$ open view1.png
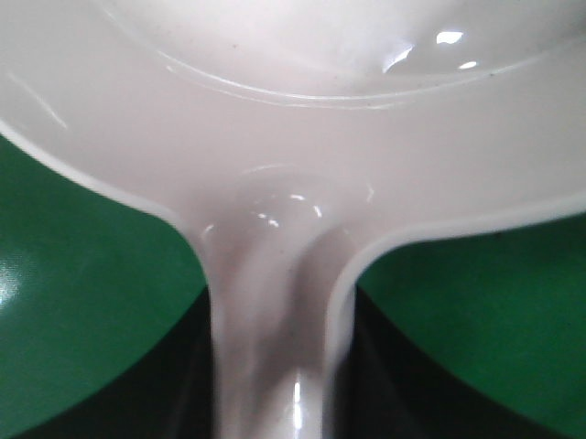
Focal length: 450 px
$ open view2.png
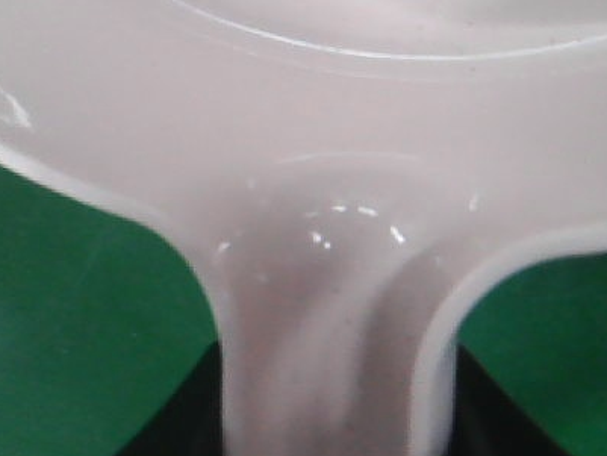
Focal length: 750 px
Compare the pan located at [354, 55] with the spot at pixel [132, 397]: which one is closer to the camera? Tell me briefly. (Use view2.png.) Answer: It looks like the pan located at [354, 55] is nearer.
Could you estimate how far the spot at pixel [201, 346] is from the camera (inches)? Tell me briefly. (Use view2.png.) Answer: The spot at pixel [201, 346] sits about 9.4 inches away.
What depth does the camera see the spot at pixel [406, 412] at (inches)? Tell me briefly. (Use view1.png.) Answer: Close to 2.6 inches.
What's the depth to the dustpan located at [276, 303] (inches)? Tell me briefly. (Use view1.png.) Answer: That's 4.1 inches.
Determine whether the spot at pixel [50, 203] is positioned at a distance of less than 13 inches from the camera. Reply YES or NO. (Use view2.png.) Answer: YES
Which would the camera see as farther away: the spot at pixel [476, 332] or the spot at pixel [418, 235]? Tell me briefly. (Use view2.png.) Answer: The spot at pixel [476, 332] is more distant.
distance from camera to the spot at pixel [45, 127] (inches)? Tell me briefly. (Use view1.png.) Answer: 4.5 inches from the camera.
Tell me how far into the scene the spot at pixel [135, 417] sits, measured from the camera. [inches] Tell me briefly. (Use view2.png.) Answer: 10.3 inches or so.
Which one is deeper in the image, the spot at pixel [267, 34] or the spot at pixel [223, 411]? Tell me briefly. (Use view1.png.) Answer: The spot at pixel [267, 34], by depth.
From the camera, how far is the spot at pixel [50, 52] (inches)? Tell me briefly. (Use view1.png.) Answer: Depth: 4.6 inches.
